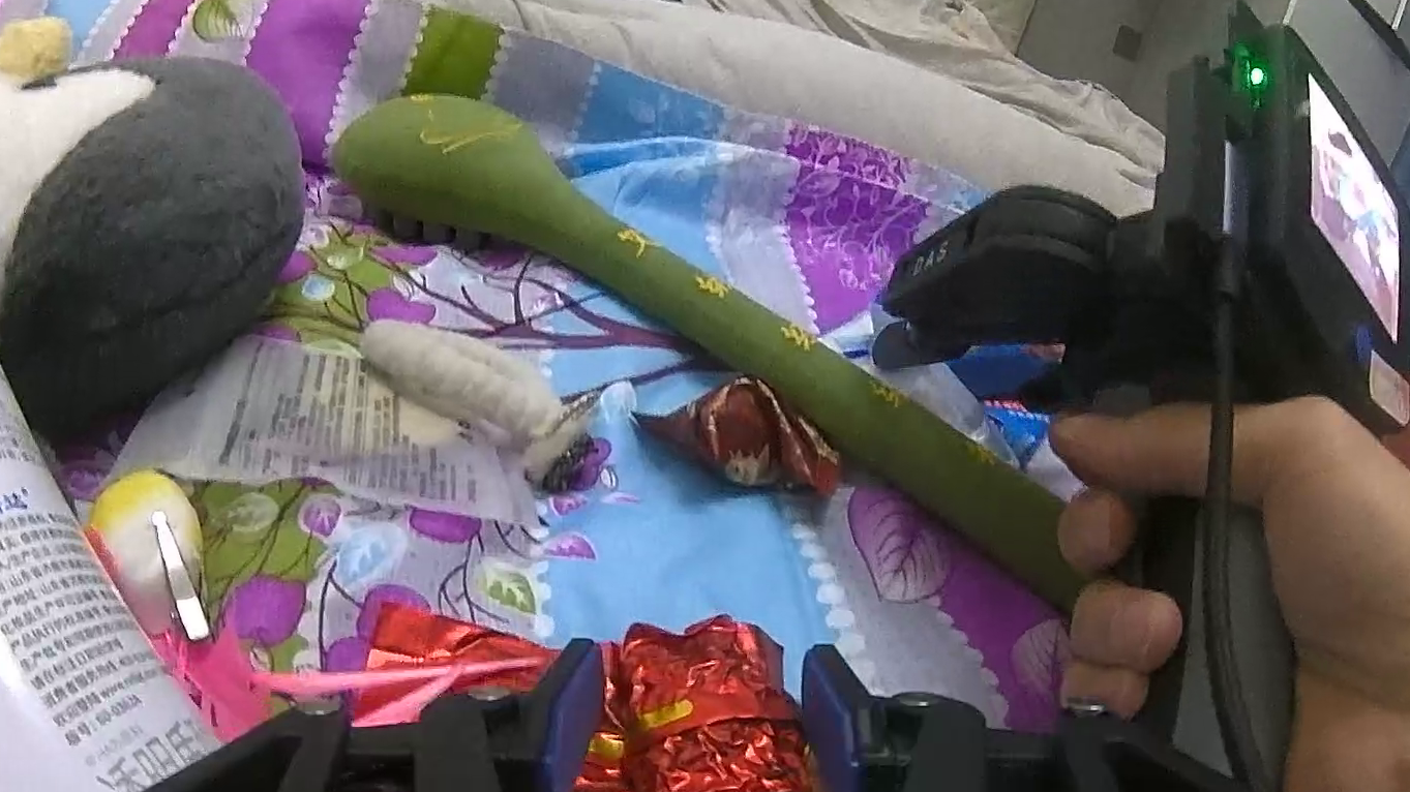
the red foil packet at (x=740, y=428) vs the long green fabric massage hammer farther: The long green fabric massage hammer.
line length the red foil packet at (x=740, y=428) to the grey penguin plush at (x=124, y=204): 19.8 centimetres.
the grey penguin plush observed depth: 15.0 centimetres.
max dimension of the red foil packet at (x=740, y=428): 5.5 centimetres.
